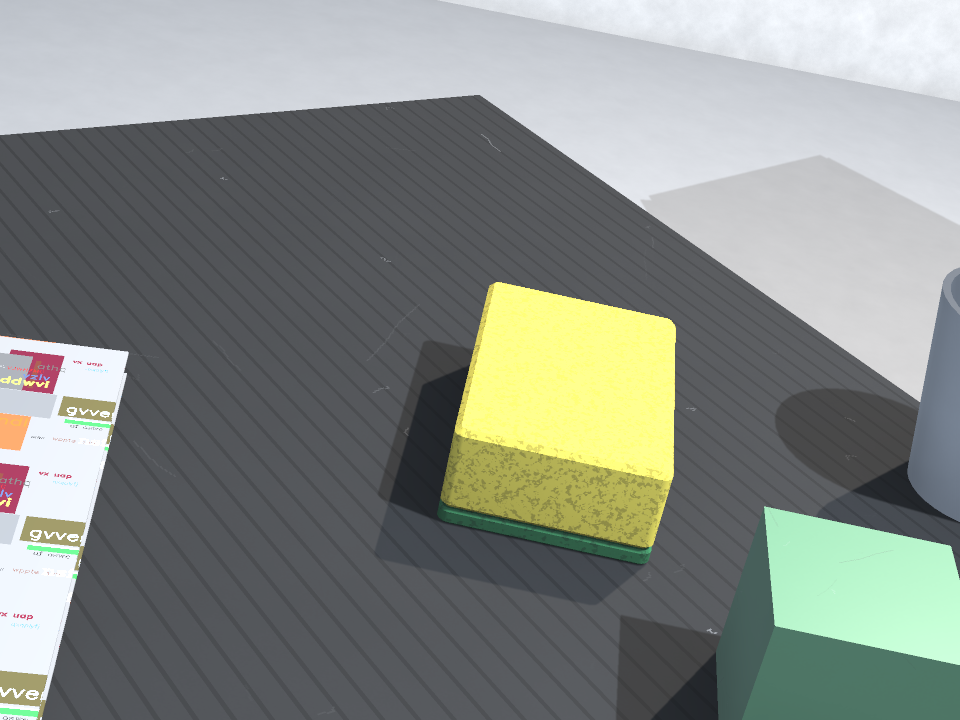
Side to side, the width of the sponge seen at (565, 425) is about 0.07 meters.
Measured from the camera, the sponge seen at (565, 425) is 0.54 meters away.
